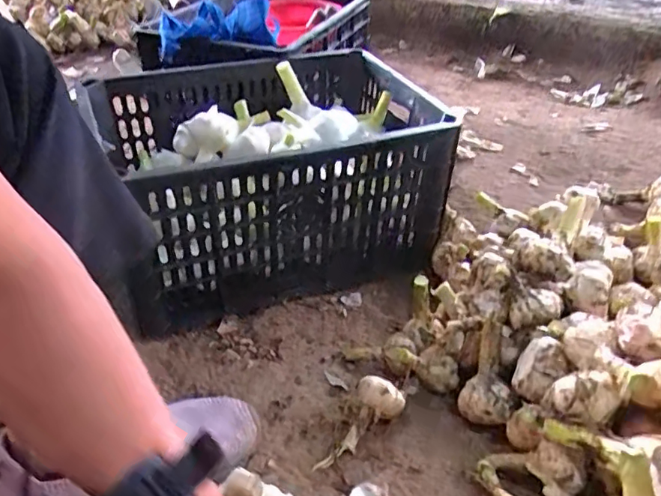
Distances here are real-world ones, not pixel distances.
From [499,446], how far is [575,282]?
19.2 centimetres

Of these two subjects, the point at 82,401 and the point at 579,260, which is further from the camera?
the point at 579,260

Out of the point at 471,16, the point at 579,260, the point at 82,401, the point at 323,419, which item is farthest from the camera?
the point at 471,16

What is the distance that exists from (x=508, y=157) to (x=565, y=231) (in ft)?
1.184

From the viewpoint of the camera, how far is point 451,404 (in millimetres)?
574

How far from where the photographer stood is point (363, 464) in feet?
1.717

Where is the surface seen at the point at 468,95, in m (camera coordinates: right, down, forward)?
(0.292, -0.322, 1.134)

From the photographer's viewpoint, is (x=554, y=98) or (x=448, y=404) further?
(x=554, y=98)

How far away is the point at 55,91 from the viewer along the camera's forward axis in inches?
15.29

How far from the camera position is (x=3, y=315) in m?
0.264

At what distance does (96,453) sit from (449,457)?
14.29 inches

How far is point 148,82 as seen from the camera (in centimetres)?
77.1

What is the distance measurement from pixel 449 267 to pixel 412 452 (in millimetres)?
271

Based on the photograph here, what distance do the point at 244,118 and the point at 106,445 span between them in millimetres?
596

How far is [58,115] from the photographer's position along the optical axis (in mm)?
395

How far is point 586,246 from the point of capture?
0.646 meters

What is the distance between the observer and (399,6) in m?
1.346

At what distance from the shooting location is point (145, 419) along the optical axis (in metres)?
0.278

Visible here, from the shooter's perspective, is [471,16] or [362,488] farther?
[471,16]

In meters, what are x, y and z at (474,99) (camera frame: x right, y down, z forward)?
(0.300, -0.309, 1.119)

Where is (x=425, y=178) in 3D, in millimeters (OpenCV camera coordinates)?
(123, -90, 696)

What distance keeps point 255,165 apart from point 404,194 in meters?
0.218

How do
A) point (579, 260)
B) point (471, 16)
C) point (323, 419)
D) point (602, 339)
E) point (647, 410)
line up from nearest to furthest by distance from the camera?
point (647, 410), point (602, 339), point (323, 419), point (579, 260), point (471, 16)
